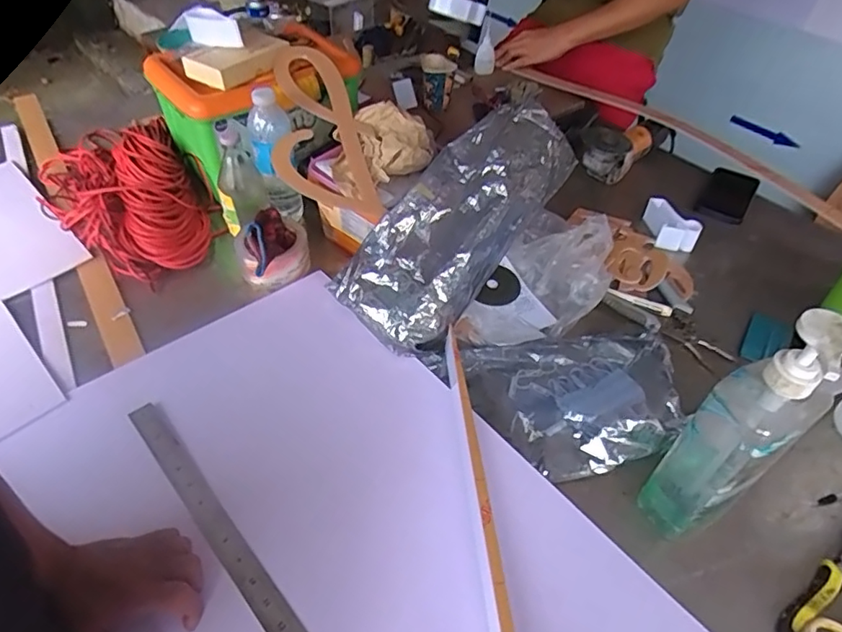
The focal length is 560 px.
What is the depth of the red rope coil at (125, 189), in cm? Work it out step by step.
Edges: (83, 139), (152, 280)
Actual size ≈ 24.8 cm
Size in the image = √((152 − 83)² + (280 − 139)²) = 157 px
Distance = focal length × actual size / size in the image = 560 × 24.8 / 157 = 88.5 cm
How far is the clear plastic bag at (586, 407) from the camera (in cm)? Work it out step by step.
Edges: (471, 405), (680, 405)
Actual size ≈ 24.5 cm
Size in the image = 680 − 471 = 209 px
Distance = focal length × actual size / size in the image = 560 × 24.5 / 209 = 65.6 cm
